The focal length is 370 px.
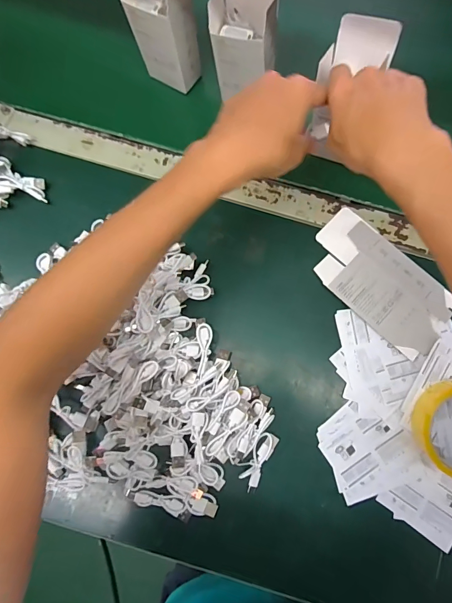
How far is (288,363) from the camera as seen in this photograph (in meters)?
0.422

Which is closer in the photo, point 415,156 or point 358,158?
point 415,156

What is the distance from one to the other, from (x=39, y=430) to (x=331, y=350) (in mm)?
290

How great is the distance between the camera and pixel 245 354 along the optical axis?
430 mm

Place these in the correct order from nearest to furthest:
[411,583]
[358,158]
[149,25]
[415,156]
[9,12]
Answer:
[415,156] < [358,158] < [411,583] < [149,25] < [9,12]

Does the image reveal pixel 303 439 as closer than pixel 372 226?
Yes

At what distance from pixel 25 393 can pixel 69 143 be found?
364 millimetres

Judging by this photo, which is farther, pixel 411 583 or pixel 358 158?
pixel 411 583

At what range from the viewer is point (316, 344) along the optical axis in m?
0.421

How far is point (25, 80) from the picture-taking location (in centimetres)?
65.3

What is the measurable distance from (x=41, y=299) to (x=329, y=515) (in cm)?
34.7

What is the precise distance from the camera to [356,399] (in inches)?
15.71

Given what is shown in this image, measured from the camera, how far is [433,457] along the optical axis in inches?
13.14

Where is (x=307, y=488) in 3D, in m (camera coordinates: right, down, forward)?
(0.091, 0.202, 0.386)

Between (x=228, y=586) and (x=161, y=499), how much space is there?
17.9 centimetres

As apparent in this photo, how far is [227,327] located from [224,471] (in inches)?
6.18

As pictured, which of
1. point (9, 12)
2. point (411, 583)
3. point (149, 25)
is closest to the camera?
point (411, 583)

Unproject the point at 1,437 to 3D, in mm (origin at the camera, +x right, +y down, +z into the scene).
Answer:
(-139, 87, 255)

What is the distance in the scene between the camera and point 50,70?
671 mm

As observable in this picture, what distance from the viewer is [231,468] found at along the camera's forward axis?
0.396m

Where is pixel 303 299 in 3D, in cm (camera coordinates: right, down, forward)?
(9.7, -0.2, 43.4)

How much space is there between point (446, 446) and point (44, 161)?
0.584m

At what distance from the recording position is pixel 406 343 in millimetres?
401
